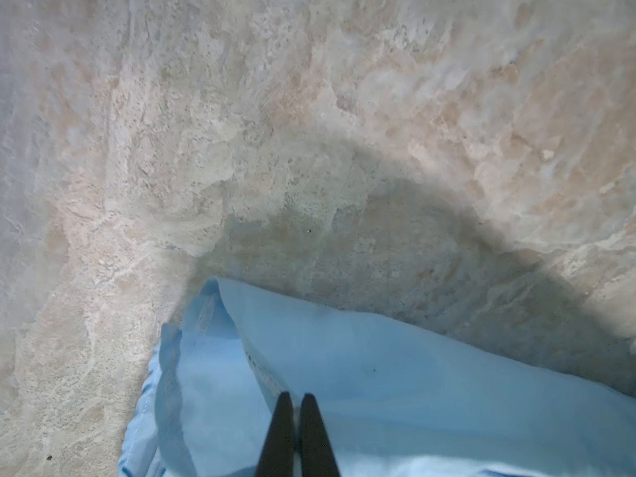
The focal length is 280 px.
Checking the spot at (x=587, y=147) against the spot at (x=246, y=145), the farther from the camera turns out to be the spot at (x=587, y=147).
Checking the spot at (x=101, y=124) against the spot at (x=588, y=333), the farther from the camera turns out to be the spot at (x=588, y=333).
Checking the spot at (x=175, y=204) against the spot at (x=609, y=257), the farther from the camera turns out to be the spot at (x=609, y=257).
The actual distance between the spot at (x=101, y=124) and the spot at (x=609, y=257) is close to 0.36 m.
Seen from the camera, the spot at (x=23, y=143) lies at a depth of 0.14 m.
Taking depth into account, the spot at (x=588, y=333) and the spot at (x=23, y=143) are 0.42 m apart.
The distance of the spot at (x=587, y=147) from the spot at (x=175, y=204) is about 0.27 m.
